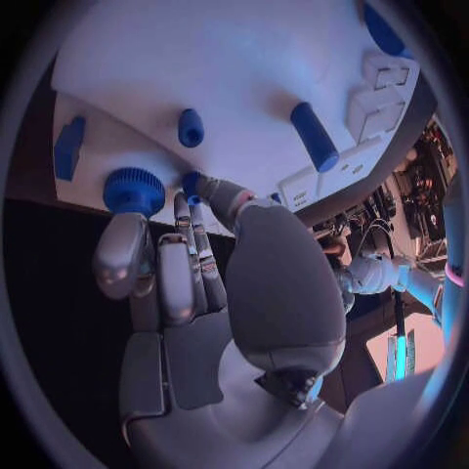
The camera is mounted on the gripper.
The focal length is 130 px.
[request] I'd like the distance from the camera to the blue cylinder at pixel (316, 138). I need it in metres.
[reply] 0.060
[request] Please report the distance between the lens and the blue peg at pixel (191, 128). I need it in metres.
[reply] 0.054
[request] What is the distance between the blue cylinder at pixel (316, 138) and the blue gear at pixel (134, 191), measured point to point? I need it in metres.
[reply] 0.136
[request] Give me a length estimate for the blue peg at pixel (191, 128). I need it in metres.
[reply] 0.019
